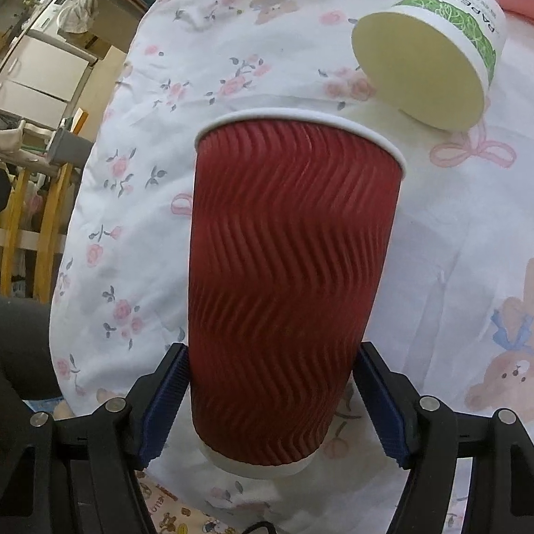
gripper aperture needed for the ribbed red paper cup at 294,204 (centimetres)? 6.2 cm.
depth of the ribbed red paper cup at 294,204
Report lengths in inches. 3.0 in.
